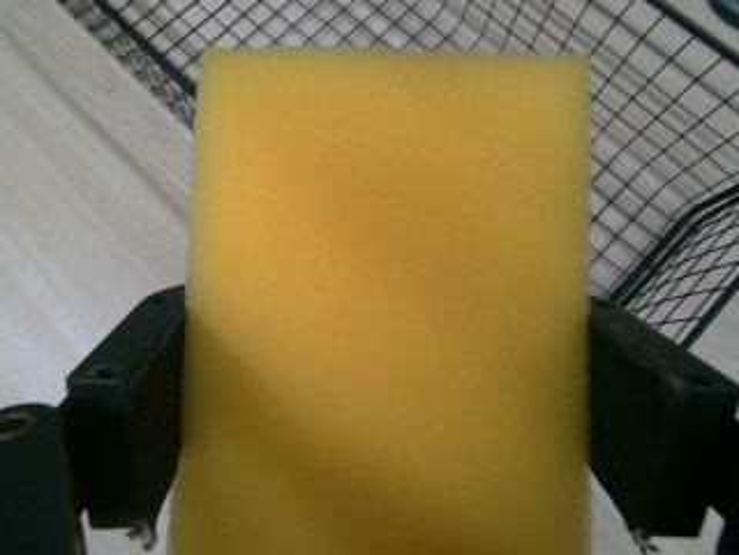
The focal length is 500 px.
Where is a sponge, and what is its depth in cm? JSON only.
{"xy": [389, 287], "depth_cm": 8.1}
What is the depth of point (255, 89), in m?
0.084
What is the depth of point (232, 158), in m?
0.084
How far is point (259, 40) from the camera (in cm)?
26.8
